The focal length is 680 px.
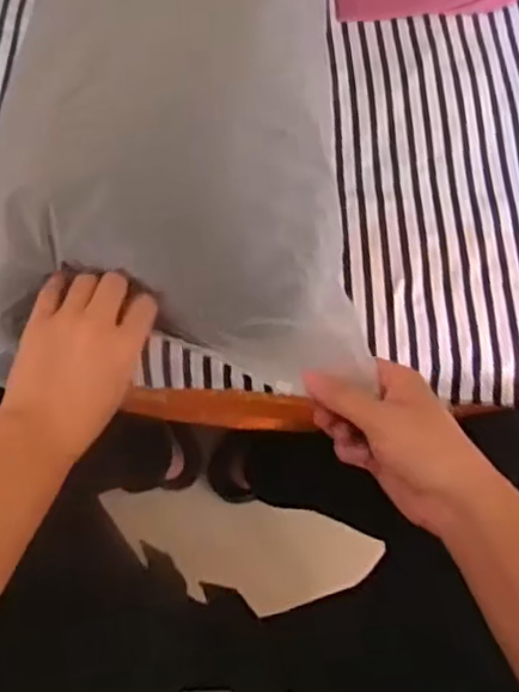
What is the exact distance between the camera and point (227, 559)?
42.62 inches

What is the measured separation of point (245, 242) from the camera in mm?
519

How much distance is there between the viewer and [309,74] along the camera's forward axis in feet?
1.88

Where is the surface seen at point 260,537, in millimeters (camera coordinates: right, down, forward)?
(-12, 270, 1159)

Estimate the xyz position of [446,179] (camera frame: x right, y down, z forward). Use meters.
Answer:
(0.192, -0.180, 0.731)

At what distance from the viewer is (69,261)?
52.4 cm

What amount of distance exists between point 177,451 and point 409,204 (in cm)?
49.1

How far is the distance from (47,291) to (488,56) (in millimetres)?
578

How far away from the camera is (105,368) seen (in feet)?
1.61

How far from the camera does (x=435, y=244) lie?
71.0cm

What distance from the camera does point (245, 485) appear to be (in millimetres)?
1009

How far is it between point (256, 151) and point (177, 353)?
22.4cm

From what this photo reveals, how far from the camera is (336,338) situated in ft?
1.72

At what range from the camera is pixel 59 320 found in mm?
493

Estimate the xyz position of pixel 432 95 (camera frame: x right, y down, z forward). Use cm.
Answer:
(19.0, -28.2, 74.9)
